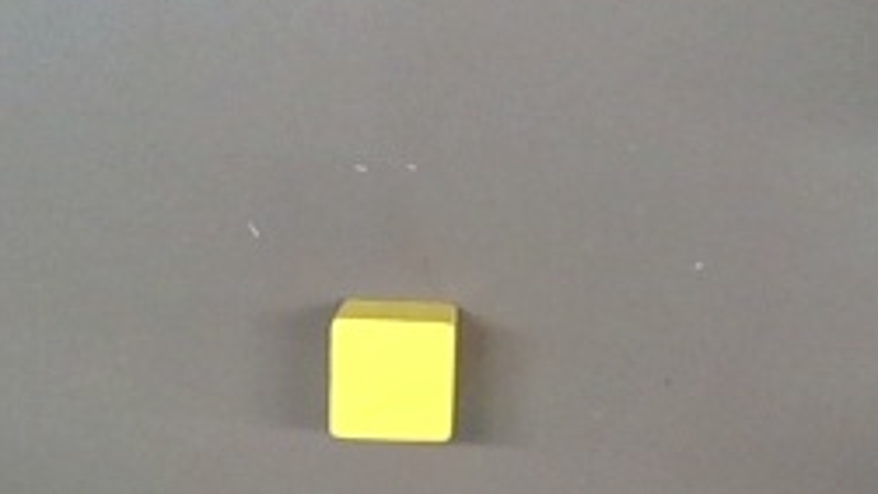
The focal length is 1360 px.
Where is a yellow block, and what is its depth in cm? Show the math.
Location: (393, 369)
Edge pixels: (327, 371), (463, 371)
Apparent size = 463 − 327 = 136 px
True size ≈ 5.5 cm
Depth = focal length × true size / apparent size = 1360 × 5.5 / 136 = 55.0 cm
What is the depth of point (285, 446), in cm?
60.4
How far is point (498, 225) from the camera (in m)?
0.586
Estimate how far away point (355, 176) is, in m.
0.584
